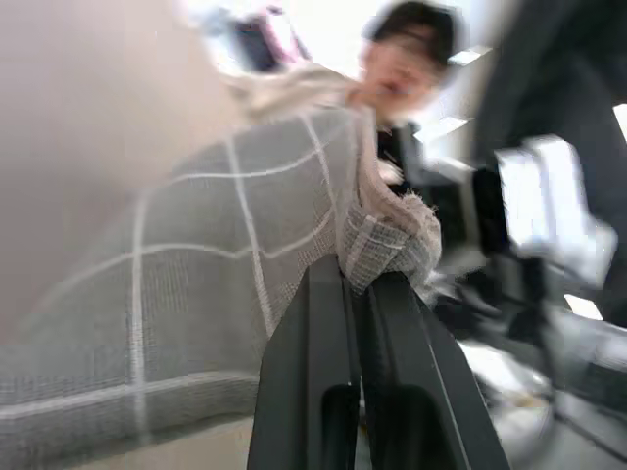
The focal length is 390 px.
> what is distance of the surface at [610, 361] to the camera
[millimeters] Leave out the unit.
283
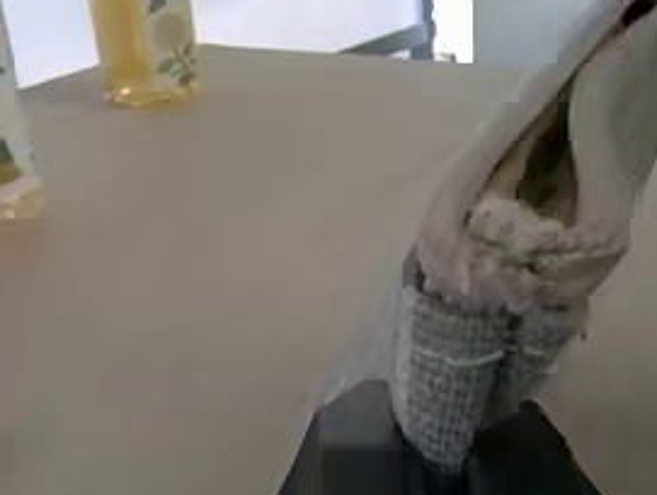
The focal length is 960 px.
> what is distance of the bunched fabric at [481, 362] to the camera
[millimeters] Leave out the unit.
72
